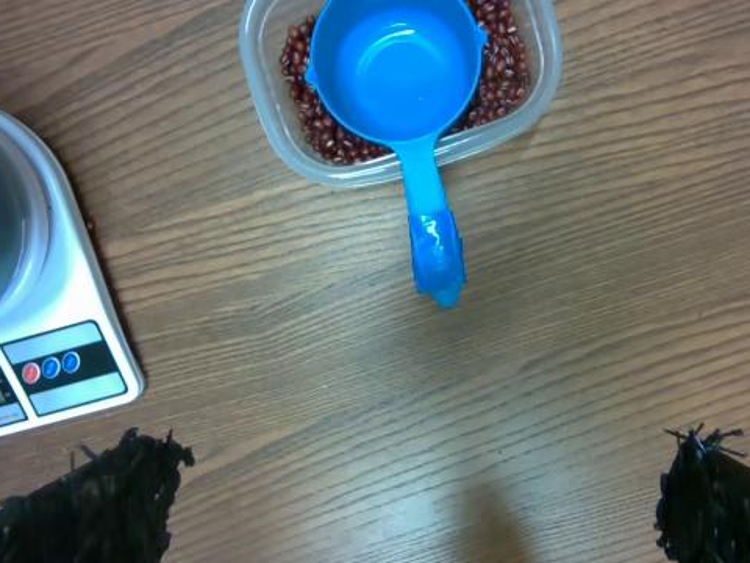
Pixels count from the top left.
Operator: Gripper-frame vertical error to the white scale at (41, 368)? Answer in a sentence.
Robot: The up/down offset of the white scale at (41, 368) from the tool axis, in the gripper's frame, is 12.3 cm down.
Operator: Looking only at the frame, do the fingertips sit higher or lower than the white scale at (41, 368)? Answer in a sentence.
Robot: In the frame, the fingertips appear lower than the white scale at (41, 368).
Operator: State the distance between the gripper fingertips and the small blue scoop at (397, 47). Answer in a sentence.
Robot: The distance from the fingertips to the small blue scoop at (397, 47) is 25.9 cm.
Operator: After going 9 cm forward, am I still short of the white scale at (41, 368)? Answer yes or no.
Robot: Yes.
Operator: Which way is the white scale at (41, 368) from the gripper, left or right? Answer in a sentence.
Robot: Horizontally, the white scale at (41, 368) is offset from the gripper to the left.
